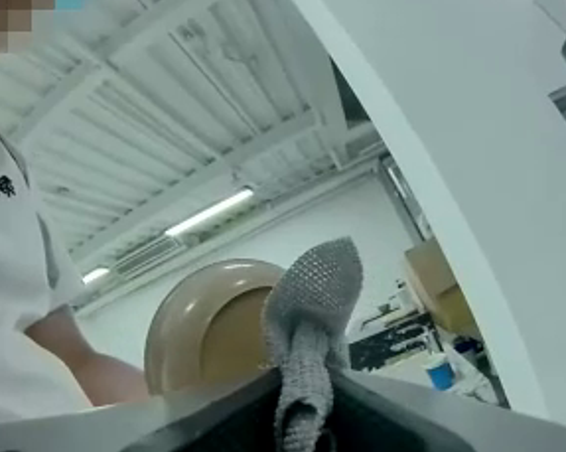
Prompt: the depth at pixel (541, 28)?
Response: approximately 1.06 m

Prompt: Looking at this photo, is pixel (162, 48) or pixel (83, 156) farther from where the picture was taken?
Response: pixel (83, 156)

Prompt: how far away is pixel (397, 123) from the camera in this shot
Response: approximately 0.47 m

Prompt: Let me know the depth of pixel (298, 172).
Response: approximately 3.58 m

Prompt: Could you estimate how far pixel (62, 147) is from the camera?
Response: approximately 2.03 m

